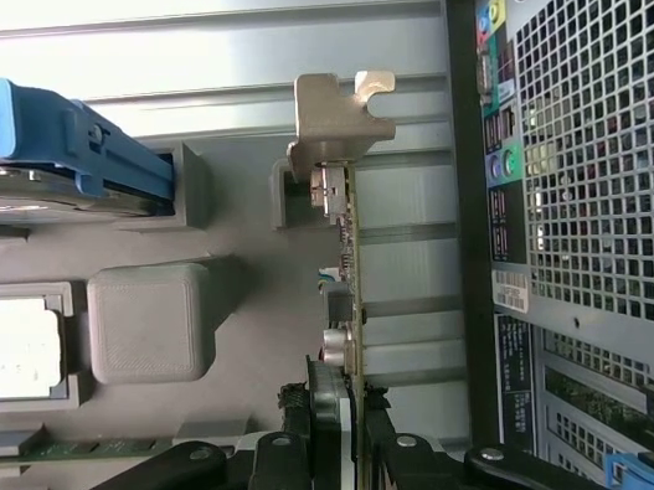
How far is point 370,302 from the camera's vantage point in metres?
0.268

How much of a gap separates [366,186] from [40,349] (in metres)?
0.187

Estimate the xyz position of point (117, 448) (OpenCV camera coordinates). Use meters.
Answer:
(-0.106, 0.103, 0.239)

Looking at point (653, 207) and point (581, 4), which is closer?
point (653, 207)

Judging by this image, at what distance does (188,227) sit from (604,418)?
0.195m

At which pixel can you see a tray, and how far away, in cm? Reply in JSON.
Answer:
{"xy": [247, 278], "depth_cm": 25.8}

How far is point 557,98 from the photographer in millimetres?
186

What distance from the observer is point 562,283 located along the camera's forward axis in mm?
187

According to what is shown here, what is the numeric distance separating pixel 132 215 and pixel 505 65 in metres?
0.178

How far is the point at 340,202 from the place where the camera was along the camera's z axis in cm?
15.0

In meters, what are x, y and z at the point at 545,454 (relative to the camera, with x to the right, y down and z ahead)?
(0.110, 0.106, 0.247)

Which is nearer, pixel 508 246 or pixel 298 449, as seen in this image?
pixel 298 449

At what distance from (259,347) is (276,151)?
0.104 meters

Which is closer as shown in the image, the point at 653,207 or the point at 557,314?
the point at 653,207

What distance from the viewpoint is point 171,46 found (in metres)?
0.260

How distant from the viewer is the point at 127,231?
25.3 centimetres

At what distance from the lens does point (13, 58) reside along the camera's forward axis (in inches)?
10.07

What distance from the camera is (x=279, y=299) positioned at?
0.850 feet
